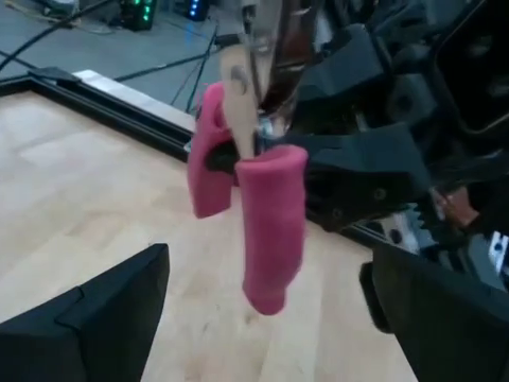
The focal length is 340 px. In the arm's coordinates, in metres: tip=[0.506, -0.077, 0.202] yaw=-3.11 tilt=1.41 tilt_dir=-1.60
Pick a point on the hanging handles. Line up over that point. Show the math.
Hanging handles: pixel (271, 233)
Where the gripper would land: (268, 254)
Error right in the picture ~ -0.002 m
Error up in the picture ~ 0.000 m
Picture right, in the arm's axes = (cos(yaw), sin(yaw)) = (cos(-3.11), sin(-3.11)) = (-1.000, -0.032)
Picture up, in the arm's axes = (-sin(yaw), cos(yaw)) = (0.032, -1.000)
Move = error right * picture right + error up * picture up = -0.002 * (-1.000, -0.032) + 0.000 * (0.032, -1.000) = (0.002, 0.000) m
Goal = tip + move = (0.506, -0.077) + (0.002, 0.000) = (0.508, -0.077) m
Length of the move = sqrt(0.002**2 + 0.000**2) = 0.002 m
Lined up before the move (within 0.02 m)? 0.002 < 0.02, so yes
